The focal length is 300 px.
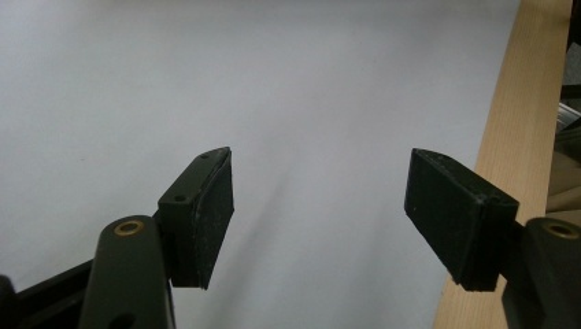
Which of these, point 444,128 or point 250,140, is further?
point 444,128

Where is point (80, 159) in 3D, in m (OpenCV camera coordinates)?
(-0.117, -0.003, 0.164)

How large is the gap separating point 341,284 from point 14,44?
24.3 cm

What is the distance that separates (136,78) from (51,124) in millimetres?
53

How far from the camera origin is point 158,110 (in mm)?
182

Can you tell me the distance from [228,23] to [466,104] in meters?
0.19

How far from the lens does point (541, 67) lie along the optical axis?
0.29m

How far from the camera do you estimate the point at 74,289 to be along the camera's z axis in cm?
6.3

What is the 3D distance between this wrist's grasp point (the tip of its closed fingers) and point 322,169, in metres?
0.08

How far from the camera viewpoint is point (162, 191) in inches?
6.53

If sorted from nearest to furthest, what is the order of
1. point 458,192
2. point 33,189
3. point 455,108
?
point 458,192, point 33,189, point 455,108

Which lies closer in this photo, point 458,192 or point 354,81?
point 458,192

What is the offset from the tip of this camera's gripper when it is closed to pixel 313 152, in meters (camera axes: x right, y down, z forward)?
(0.004, -0.010, 0.079)

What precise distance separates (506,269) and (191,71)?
0.19 m

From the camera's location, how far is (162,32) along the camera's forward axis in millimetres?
203

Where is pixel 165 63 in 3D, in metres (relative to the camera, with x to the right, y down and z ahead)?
(-0.082, -0.066, 0.194)

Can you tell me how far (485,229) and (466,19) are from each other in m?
0.27

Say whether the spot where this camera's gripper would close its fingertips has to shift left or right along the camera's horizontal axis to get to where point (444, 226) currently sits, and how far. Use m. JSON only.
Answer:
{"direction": "right", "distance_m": 0.034}

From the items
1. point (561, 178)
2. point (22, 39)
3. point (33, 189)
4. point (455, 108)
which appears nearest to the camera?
point (33, 189)

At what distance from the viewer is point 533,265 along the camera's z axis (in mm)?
61

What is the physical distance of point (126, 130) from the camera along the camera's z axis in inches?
6.86

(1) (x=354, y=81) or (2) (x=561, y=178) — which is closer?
(1) (x=354, y=81)

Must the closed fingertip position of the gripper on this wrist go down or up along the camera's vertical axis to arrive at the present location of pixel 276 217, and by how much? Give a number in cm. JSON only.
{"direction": "down", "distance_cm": 2.8}

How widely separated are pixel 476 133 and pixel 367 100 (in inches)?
3.44

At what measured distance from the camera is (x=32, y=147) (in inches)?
6.39

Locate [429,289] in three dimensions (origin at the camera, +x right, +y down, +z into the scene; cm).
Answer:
(8.2, 7.4, 17.5)

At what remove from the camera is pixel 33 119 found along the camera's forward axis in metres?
0.17
